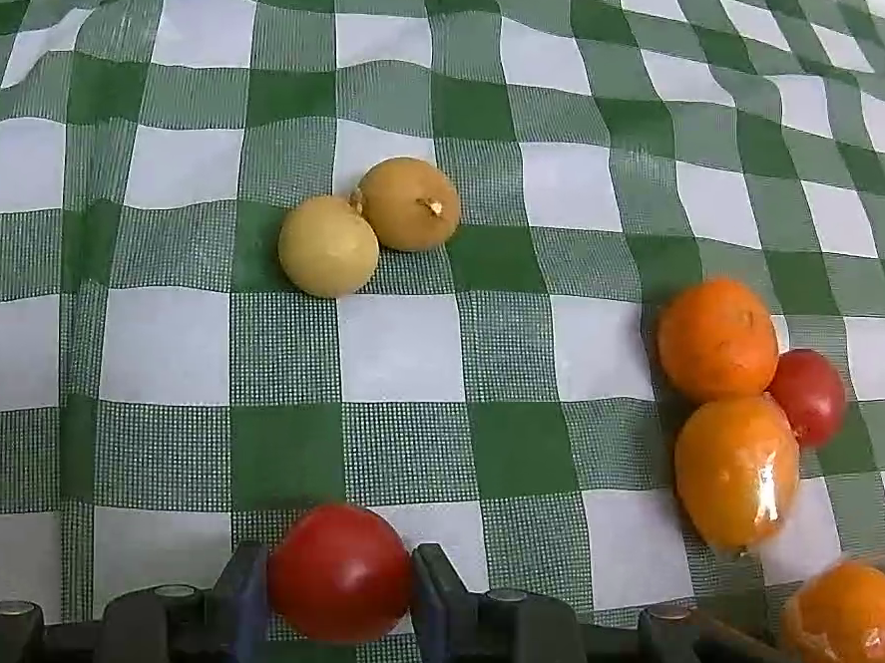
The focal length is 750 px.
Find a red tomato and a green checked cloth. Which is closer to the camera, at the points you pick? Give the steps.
Red tomato: pixel (340, 571), depth ~ 13.9 cm
Green checked cloth: pixel (365, 16), depth ~ 24.0 cm
Comparison: 13.9 < 24.0
Closer to the camera: red tomato
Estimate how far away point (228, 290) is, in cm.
19.4
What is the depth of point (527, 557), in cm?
17.7
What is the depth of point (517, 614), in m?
0.098
